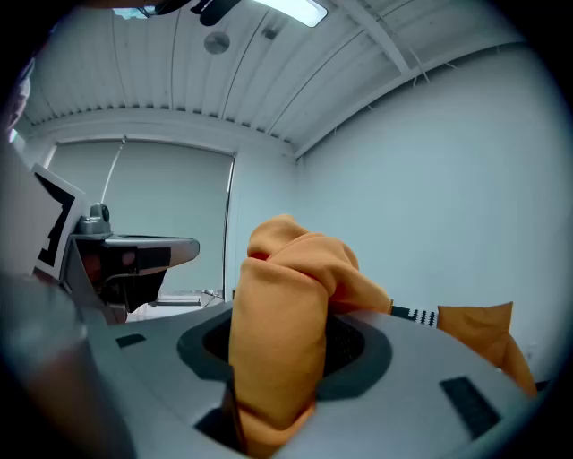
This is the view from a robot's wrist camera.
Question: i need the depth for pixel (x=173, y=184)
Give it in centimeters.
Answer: 131.2 centimeters

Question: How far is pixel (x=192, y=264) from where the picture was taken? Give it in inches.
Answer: 54.0 inches

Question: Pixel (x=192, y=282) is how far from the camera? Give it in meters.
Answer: 1.345 meters

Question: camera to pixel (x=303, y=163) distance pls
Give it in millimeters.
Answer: 2008 millimeters

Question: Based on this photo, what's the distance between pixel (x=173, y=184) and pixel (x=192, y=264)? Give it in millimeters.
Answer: 1004 millimeters

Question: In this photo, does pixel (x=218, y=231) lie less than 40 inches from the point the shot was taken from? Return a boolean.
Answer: false

